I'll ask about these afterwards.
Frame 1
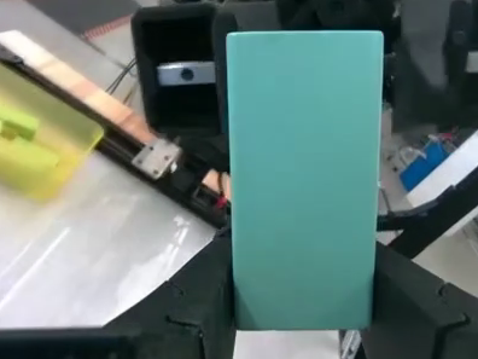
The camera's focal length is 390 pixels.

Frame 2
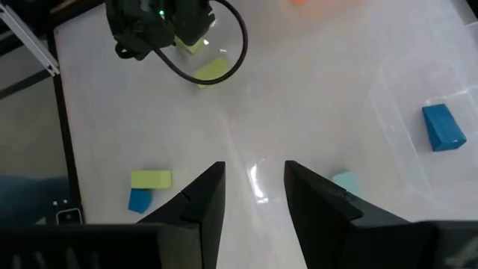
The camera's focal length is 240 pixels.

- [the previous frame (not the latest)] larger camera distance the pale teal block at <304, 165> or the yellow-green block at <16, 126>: the yellow-green block
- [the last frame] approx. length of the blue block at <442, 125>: 65 mm
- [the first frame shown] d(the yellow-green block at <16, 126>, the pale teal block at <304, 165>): 544 mm
